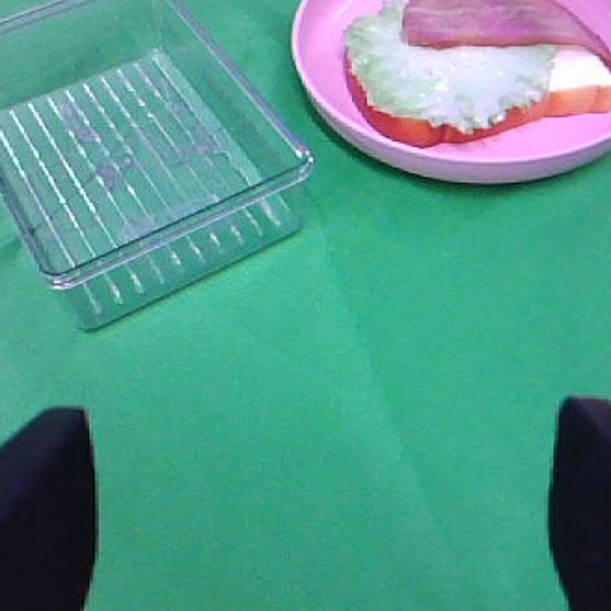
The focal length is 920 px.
Figure out whether the bacon strip @ (485,15) lies left or right of the hand.
Right.

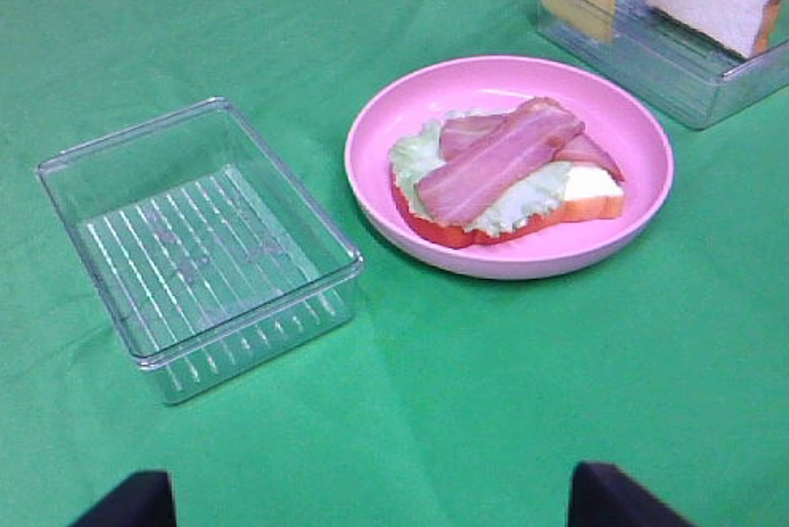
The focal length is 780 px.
Figure out whether the bacon strip @ (463,187) lies left or right of the hand.
Right.

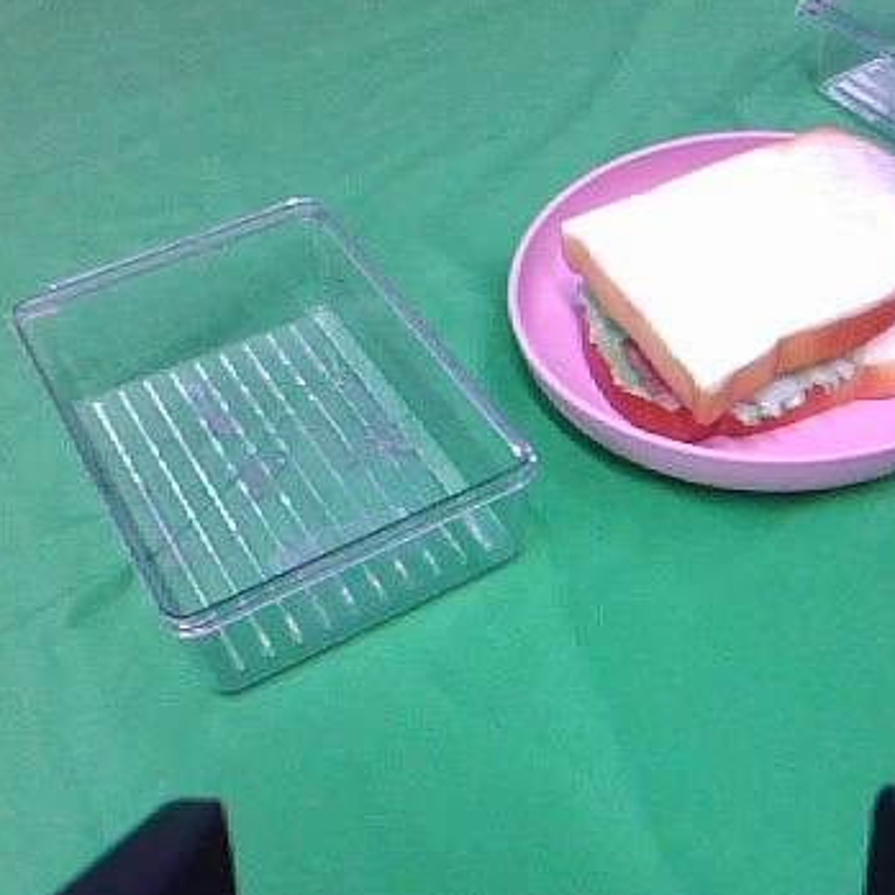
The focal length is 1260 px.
Figure out whether the pink plate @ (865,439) lies left or right of the hand.
Right.

